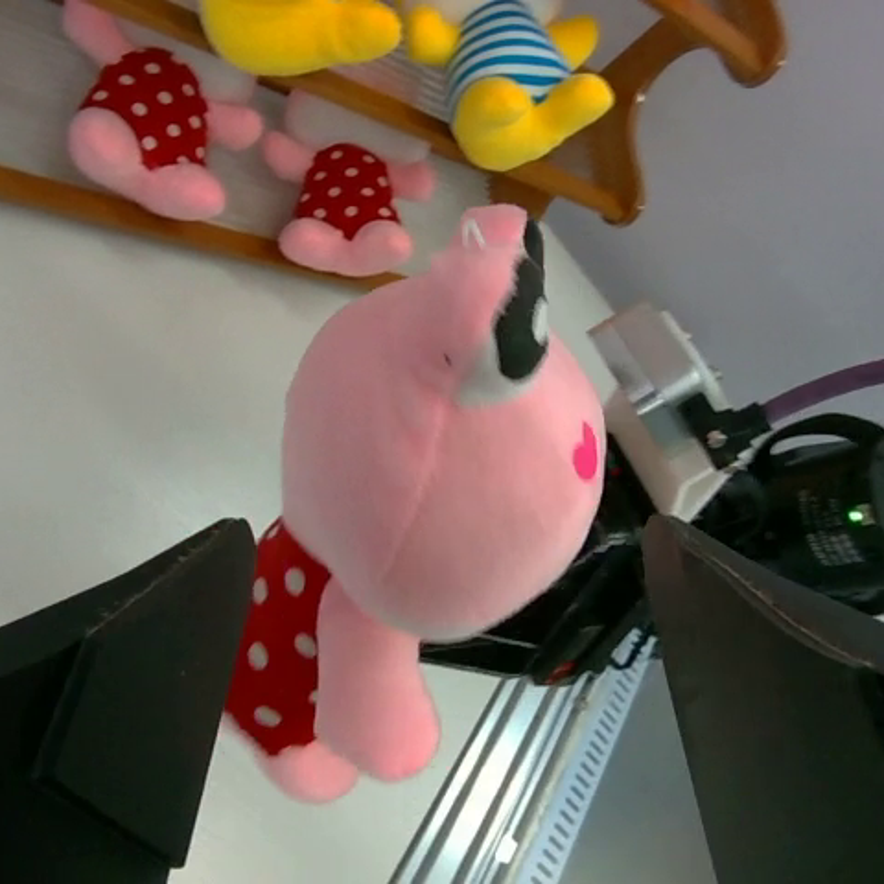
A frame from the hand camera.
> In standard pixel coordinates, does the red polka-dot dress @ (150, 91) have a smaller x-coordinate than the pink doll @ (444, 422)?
Yes
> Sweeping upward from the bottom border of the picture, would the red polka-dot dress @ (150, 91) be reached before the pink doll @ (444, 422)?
No
